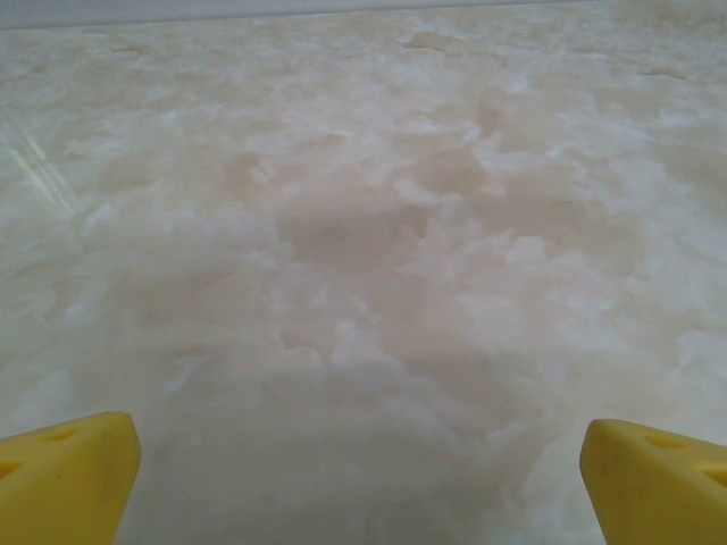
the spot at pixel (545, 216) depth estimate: 8 inches
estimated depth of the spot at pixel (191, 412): 6 inches
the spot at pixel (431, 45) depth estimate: 13 inches
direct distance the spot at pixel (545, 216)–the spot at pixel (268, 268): 5 inches
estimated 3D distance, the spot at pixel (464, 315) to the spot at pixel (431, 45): 9 inches
